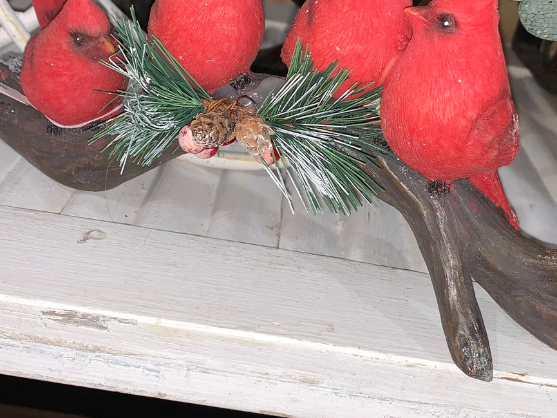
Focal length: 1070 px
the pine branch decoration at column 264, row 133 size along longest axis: 12.5cm.
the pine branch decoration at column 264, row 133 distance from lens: 45.3cm.
